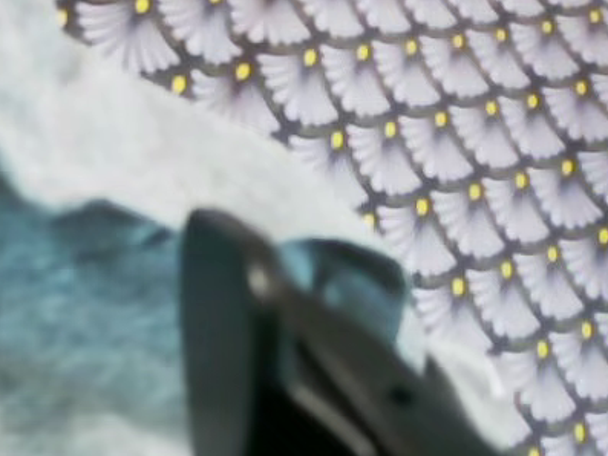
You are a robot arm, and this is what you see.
Could you check if point 539,241 is closer to the camera than 50 centimetres? -> yes
What is the distance between the camera and point 411,52? I need it in centimetres. -> approximately 33.0 centimetres
depth of point 336,375
I need it in centimetres. -> approximately 8.4 centimetres
Quick one: depth of point 418,201? I need it in centimetres. -> approximately 30.2 centimetres
What's the z-distance of point 308,152 from the camera? I need it in centimetres. -> approximately 27.6 centimetres
